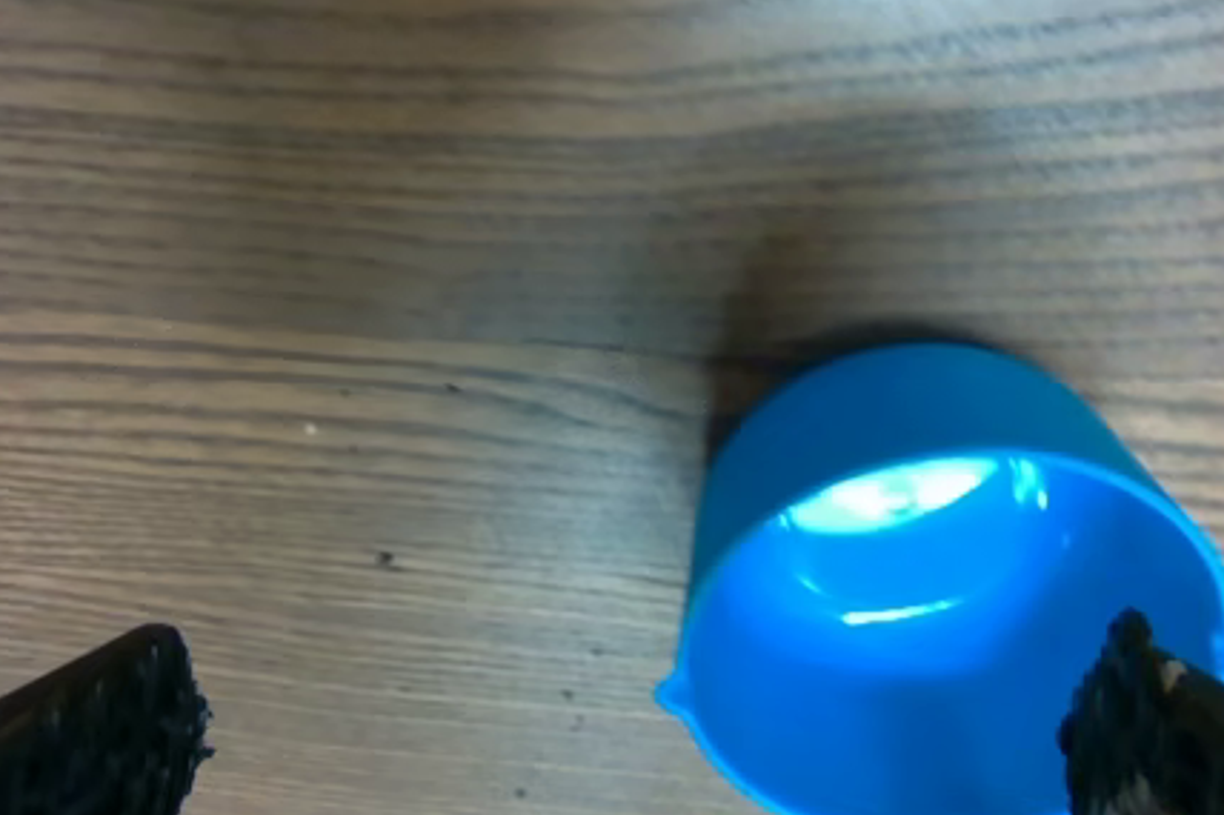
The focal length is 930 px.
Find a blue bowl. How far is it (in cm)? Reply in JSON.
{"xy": [939, 521], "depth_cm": 18.9}
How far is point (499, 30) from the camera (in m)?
0.151
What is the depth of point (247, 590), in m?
0.211
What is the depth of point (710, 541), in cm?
14.8
